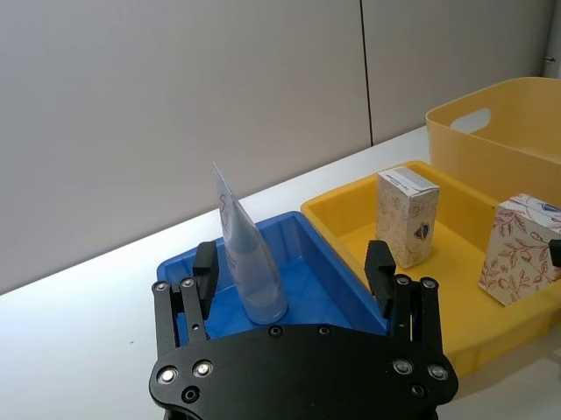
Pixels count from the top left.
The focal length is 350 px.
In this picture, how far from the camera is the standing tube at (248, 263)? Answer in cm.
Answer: 31.5 cm
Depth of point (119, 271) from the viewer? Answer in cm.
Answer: 51.3 cm
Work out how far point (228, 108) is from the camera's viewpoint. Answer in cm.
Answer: 50.8 cm
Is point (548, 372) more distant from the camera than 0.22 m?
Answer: yep
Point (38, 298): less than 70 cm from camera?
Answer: yep
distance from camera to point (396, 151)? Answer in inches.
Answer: 26.1 in
